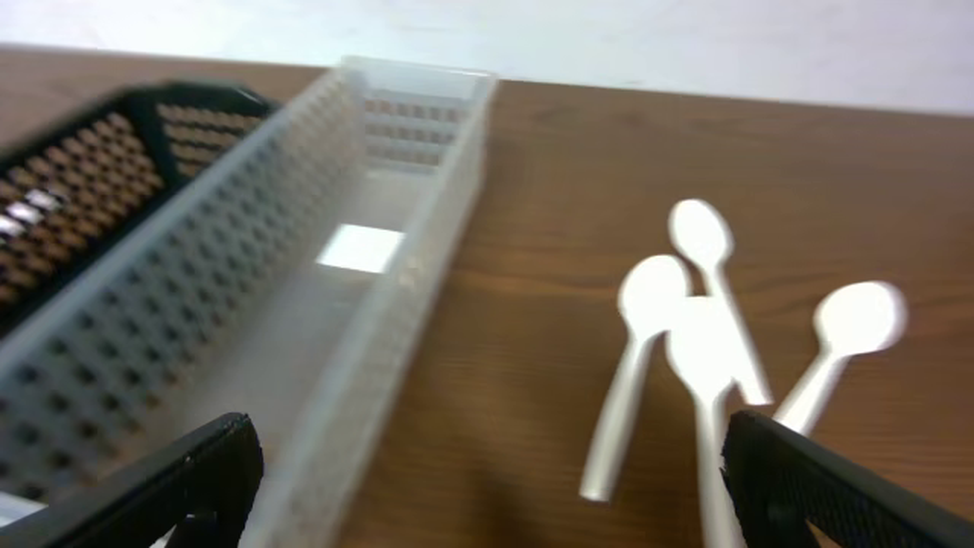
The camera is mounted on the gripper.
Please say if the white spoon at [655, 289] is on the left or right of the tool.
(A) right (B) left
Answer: A
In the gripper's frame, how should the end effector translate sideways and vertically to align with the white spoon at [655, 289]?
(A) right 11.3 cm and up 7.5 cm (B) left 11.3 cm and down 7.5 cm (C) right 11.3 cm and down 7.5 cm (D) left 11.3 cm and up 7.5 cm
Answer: C
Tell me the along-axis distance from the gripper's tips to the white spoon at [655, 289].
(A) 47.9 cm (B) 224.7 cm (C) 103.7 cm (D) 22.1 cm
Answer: D
